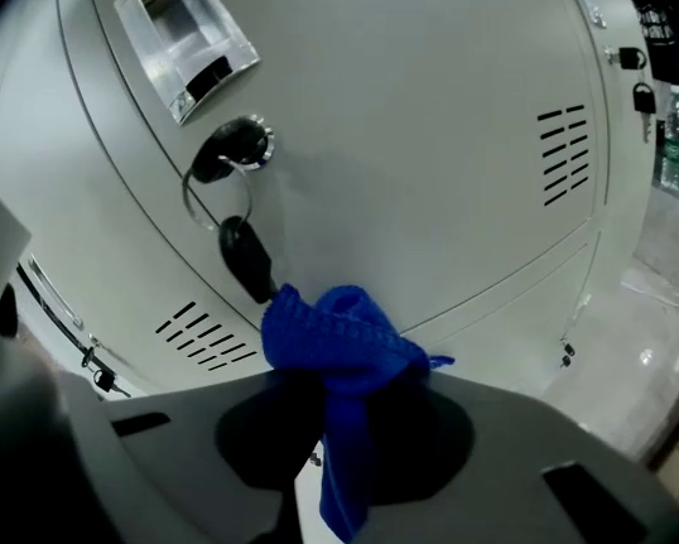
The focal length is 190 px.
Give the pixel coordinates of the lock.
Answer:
(239,149)

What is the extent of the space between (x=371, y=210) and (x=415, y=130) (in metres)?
0.039

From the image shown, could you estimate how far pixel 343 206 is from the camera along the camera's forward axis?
0.261 ft

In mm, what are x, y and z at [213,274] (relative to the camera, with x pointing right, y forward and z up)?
(-66, 91, -1)

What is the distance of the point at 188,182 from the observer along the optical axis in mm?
66

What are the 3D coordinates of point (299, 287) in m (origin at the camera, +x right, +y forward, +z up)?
(-0.021, 0.099, -0.008)

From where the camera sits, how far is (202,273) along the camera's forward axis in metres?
0.090

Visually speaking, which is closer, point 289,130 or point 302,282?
point 289,130

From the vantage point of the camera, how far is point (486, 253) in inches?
3.85

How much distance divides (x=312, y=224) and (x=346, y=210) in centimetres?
1.6

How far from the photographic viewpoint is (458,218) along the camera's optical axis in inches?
3.36

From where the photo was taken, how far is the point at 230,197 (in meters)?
0.072

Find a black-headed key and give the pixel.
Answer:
(247,258)

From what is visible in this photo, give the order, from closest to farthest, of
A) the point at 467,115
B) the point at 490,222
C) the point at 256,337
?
the point at 467,115, the point at 490,222, the point at 256,337

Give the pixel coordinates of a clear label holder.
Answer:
(183, 27)

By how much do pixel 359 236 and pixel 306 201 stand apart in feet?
0.094

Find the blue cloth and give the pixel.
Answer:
(337, 332)

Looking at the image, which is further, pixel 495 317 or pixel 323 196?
pixel 495 317

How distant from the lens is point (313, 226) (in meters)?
0.083

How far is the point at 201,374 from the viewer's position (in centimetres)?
14.0

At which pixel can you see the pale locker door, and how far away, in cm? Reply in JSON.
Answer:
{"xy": [433, 106], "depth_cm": 5.8}

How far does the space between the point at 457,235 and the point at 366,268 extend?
5.2 centimetres
